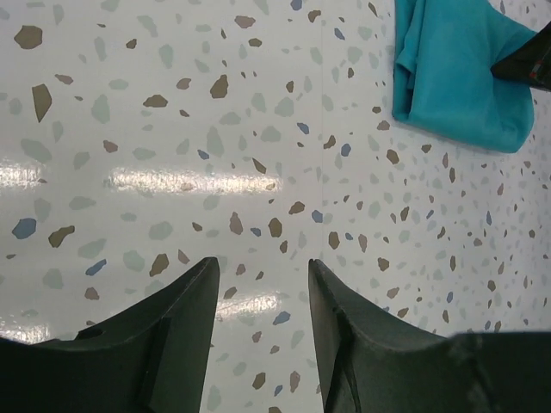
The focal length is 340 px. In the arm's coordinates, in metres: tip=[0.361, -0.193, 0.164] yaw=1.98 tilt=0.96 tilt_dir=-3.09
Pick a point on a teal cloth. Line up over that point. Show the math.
Teal cloth: at (450, 40)
Where the gripper would land: (187, 243)
Gap right in the picture ≈ 0.302 m
Gap up in the picture ≈ 0.240 m
Picture right, in the arm's axes = (cos(yaw), sin(yaw)) = (cos(1.98), sin(1.98)) = (-0.398, 0.917)
Picture up, in the arm's axes = (-sin(yaw), cos(yaw)) = (-0.917, -0.398)
Move = gap right × picture right + gap up × picture up = 0.302 × (-0.398, 0.917) + 0.240 × (-0.917, -0.398) = (-0.340, 0.181) m
Target = tip + move = (0.361, -0.193) + (-0.340, 0.181) = (0.021, -0.012) m
Length of the move = √((-0.340)² + 0.181²) = 0.385 m
Lined up before the move (within 0.02 m)? 0.385 ≥ 0.02, so no
